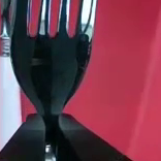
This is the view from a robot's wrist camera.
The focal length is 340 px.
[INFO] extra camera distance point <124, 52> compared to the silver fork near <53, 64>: 10 cm.
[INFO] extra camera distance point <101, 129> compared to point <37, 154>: 14 cm.
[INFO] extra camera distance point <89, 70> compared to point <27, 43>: 10 cm.
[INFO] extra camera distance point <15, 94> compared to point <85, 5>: 8 cm.
